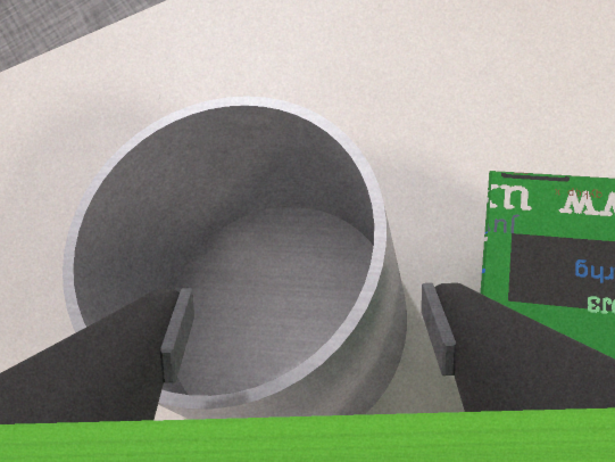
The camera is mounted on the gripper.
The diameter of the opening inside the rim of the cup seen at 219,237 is 3.1 in.
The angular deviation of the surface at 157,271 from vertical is 0 deg.
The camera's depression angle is 64 deg.
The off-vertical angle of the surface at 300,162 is 0 deg.
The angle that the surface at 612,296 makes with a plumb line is 90 deg.
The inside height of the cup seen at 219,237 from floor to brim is 2.6 in.
